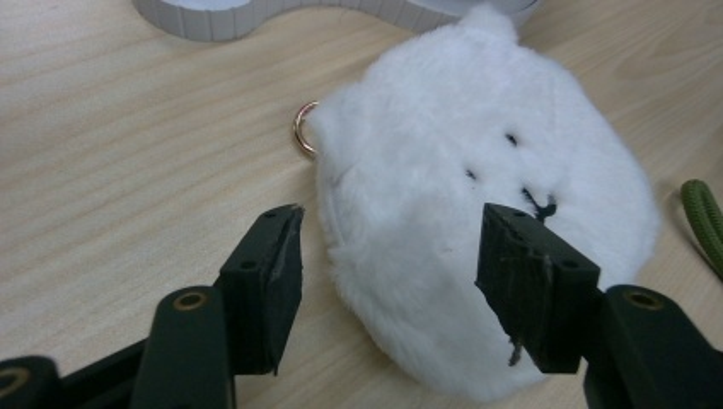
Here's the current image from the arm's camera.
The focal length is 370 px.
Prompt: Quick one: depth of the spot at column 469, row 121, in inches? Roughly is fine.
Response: Roughly 5 inches.

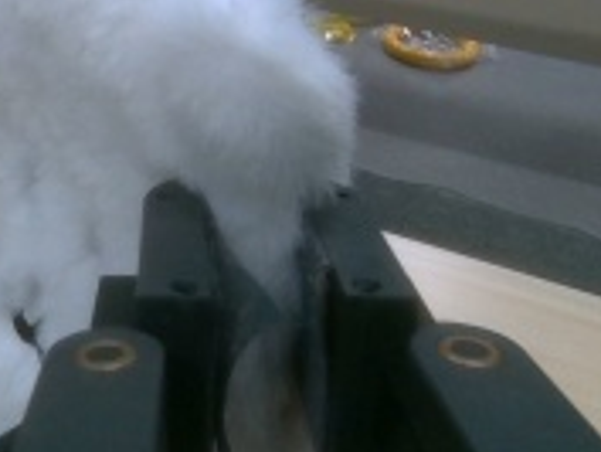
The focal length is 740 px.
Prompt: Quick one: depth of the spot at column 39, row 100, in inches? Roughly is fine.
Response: Roughly 5 inches.

